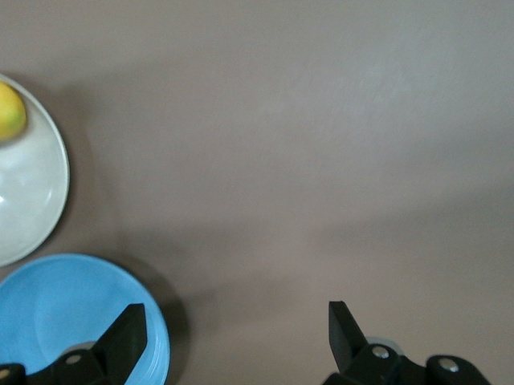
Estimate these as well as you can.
my fingertips and the plate located at (34, 168), less than 58 cm apart?
Yes.
I need to center on the lemon. Shift left or right?
Easy: left.
Tell me whether the jaws would still fall short of the lemon once pushed 20 cm along their axis.
No.
Gripper vs the lemon in the camera picture: move up or move down to point straight at it?
Needs to go up.
